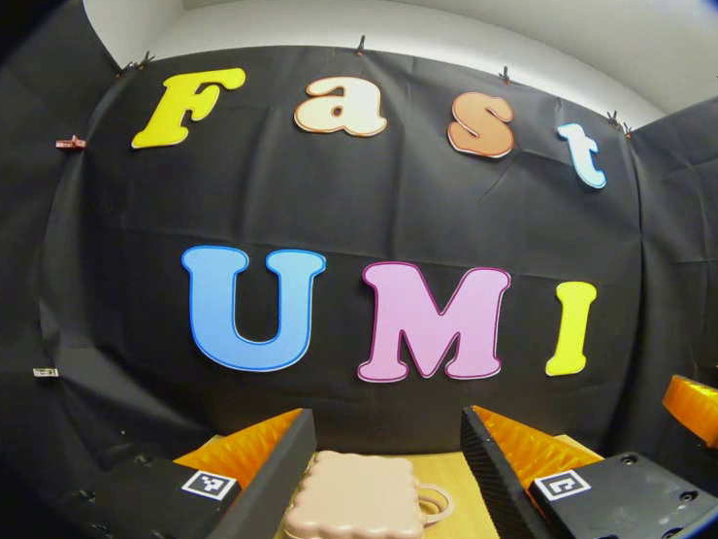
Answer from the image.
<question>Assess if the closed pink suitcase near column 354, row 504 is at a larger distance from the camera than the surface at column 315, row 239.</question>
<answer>No</answer>
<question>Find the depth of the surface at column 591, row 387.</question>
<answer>Estimated at 0.729 meters.</answer>
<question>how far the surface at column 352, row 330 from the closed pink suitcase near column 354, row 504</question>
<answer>~0.413 meters</answer>
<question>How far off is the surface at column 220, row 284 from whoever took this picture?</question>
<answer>The camera is 0.656 meters from the surface at column 220, row 284.</answer>
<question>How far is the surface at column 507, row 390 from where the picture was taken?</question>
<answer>I'd say 0.709 meters.</answer>
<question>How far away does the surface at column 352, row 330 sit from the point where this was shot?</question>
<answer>0.674 meters or so.</answer>
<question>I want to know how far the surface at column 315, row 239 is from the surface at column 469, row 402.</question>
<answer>Somewhere around 0.592 meters.</answer>
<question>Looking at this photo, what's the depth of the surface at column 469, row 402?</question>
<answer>Depth: 0.702 meters.</answer>
